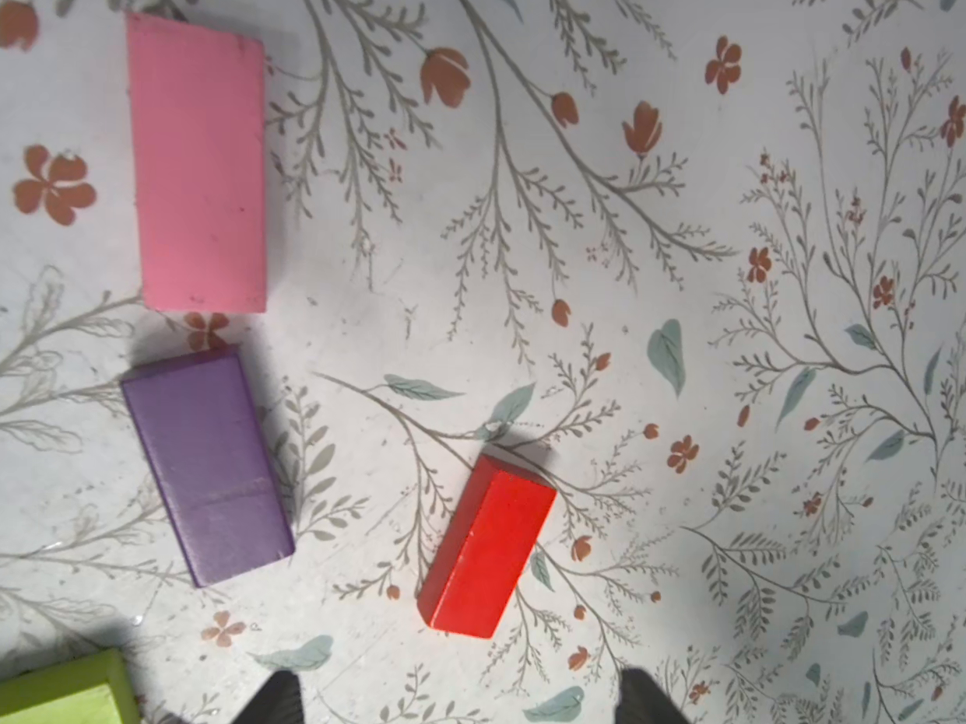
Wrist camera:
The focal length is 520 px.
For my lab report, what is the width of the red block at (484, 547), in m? About 0.032 meters.
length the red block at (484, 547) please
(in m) About 0.062 meters.
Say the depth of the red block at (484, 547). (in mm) About 185 millimeters.
